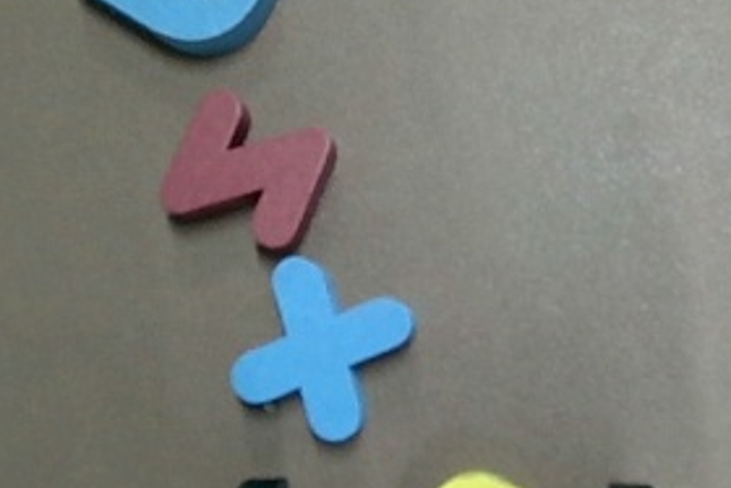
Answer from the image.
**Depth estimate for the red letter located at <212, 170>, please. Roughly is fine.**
17 centimeters

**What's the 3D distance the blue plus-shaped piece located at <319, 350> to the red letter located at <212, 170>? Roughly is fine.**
4 centimeters

